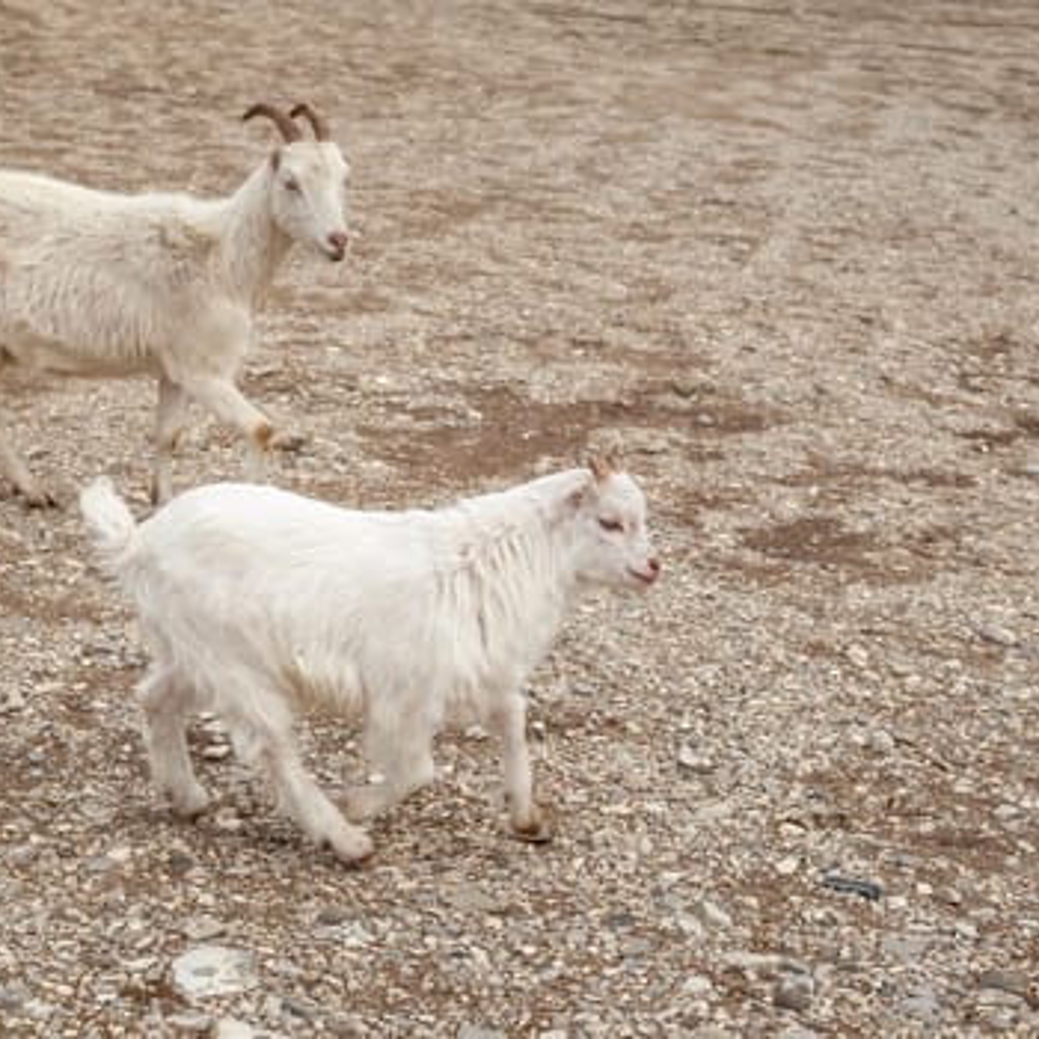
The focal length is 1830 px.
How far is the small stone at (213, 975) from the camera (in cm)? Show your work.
Edge pixels: (169, 977), (253, 964)
Actual size ≈ 23.2 cm
Size in pixels = √((253 − 169)² + (977 − 964)²) = 85 px
Depth = focal length × actual size ÷ size in pixels = 1830 × 23.2 ÷ 85 = 499.5 cm
